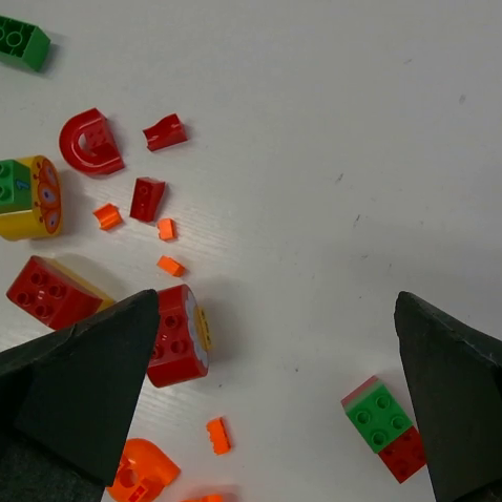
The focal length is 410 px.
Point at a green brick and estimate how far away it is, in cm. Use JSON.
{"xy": [16, 42], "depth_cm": 34.2}
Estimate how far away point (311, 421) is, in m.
0.301
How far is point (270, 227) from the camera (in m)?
0.323
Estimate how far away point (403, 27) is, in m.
0.343
